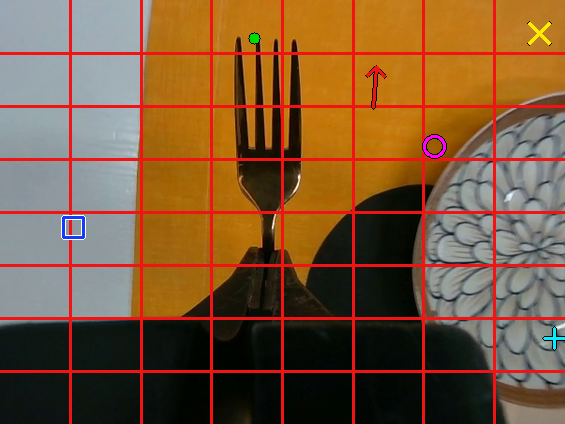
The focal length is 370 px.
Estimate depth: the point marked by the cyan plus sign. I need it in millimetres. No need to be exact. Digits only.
260
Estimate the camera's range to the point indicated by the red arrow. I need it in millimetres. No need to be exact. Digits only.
242
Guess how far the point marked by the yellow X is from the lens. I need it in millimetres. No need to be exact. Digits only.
245
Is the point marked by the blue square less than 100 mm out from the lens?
No.
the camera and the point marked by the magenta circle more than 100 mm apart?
Yes.
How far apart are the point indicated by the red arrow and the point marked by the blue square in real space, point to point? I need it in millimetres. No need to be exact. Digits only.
227
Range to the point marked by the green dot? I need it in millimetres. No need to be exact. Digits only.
236
